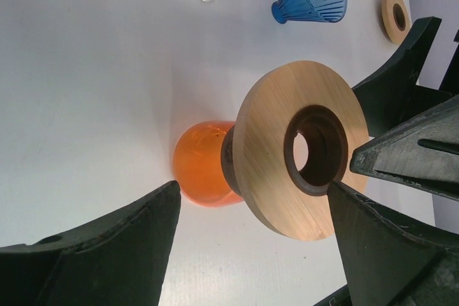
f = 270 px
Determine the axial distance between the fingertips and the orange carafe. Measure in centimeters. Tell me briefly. 6.9cm in the pointing direction.
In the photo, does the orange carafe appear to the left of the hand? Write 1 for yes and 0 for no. 1
